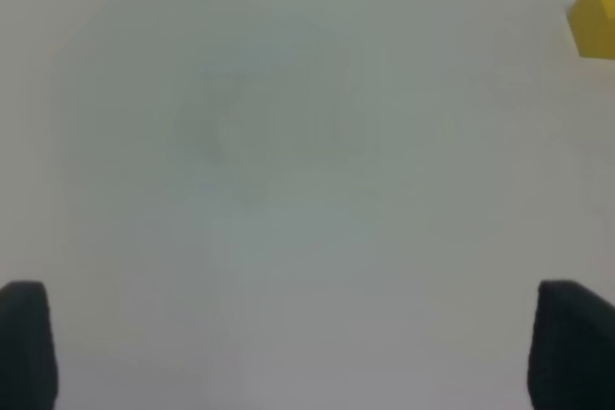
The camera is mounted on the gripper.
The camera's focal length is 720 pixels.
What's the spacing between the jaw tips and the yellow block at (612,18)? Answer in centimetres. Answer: 42.6 centimetres
